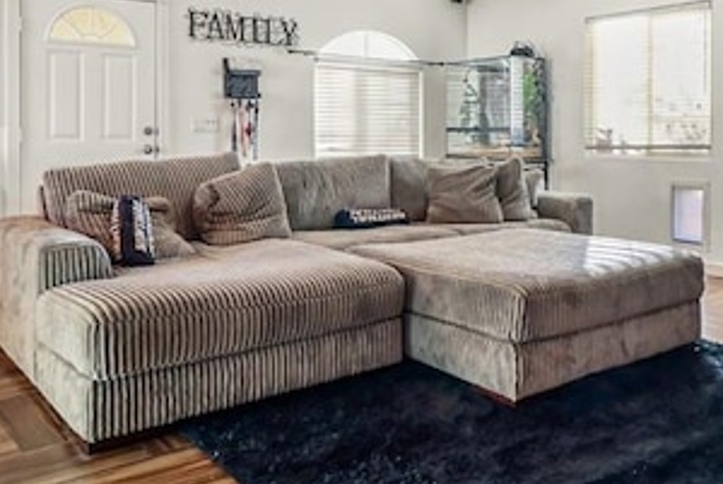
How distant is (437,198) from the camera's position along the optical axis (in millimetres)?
4851

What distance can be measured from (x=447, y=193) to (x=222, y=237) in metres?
1.51

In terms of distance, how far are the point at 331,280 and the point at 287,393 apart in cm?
46

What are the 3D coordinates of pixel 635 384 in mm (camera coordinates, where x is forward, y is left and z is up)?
(3130, -1140, -585)

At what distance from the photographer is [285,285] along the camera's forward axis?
3031 millimetres

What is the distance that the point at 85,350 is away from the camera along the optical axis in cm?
266

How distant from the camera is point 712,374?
321 cm

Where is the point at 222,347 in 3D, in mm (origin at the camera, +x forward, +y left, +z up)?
(2880, 478, -367)

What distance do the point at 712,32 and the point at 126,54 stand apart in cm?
425

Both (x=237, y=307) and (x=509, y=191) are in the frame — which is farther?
(x=509, y=191)

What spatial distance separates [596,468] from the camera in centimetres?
239

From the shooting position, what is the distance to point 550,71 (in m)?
6.50

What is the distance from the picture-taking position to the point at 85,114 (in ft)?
18.4

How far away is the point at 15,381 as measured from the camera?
349 cm

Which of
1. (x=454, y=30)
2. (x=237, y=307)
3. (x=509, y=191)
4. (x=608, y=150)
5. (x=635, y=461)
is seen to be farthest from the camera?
(x=454, y=30)

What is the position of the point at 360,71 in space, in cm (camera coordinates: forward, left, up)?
(677, -1, 153)

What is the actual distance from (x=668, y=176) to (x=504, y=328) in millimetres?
3444

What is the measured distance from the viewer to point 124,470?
102 inches

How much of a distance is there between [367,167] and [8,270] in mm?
2112

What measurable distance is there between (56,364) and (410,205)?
2543 mm

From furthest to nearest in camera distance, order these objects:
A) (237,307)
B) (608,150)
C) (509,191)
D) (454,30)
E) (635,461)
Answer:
(454,30) → (608,150) → (509,191) → (237,307) → (635,461)

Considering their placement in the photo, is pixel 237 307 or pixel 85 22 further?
pixel 85 22

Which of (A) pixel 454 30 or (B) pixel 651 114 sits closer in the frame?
(B) pixel 651 114
